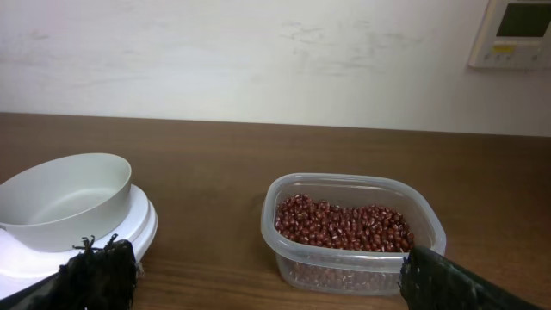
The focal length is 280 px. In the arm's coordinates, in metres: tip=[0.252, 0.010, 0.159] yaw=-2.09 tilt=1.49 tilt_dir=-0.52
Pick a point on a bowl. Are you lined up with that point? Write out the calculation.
Bowl: at (64, 199)
Going straight down, the gripper lands: below the image
Offset right in the image ≈ -0.241 m
Offset up in the image ≈ 0.186 m
Image right, in the arm's axes = (cos(yaw), sin(yaw)) = (cos(-2.09), sin(-2.09)) = (-0.496, -0.868)
Image up, in the arm's axes = (-sin(yaw), cos(yaw)) = (0.868, -0.496)
Move = offset right × image right + offset up × image up = -0.241 × (-0.496, -0.868) + 0.186 × (0.868, -0.496) = (0.281, 0.117) m
New position = tip + move = (0.252, 0.010) + (0.281, 0.117) = (0.533, 0.127) m
Length of the move = √(0.281² + 0.117²) = 0.304 m
Lined up (within 0.02 m)? 0.304 ≥ 0.02, so no
